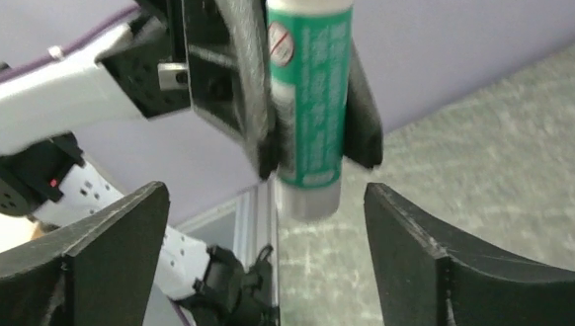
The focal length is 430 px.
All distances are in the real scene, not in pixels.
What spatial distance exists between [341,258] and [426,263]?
0.557 metres

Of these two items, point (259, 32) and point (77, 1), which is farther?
point (77, 1)

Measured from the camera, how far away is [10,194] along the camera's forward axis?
40.2cm

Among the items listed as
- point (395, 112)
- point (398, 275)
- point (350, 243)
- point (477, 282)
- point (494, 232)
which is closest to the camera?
point (477, 282)

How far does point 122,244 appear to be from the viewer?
0.109 m

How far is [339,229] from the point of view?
66.8 centimetres

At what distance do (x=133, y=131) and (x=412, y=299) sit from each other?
0.745 metres

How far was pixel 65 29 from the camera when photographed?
0.668 m

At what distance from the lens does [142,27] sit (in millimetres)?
290

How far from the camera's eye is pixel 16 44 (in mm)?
685

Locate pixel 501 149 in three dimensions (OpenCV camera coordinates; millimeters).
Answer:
(300, -19, 602)

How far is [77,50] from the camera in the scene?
0.317 meters

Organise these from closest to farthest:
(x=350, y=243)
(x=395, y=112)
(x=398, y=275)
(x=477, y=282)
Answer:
(x=477, y=282)
(x=398, y=275)
(x=350, y=243)
(x=395, y=112)

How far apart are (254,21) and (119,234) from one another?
0.225 ft

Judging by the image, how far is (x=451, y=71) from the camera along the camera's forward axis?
0.710m

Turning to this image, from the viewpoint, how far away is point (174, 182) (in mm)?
853

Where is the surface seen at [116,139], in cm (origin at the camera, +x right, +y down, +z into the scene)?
(-31.5, -4.3, 78.3)

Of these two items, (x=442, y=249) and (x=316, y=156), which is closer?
(x=442, y=249)

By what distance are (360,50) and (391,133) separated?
0.162 meters

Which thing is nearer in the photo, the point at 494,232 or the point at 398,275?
the point at 398,275

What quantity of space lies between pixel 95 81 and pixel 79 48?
4.0 centimetres

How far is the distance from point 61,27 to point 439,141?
2.061 feet

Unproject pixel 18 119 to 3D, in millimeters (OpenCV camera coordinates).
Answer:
(-226, -37, 353)
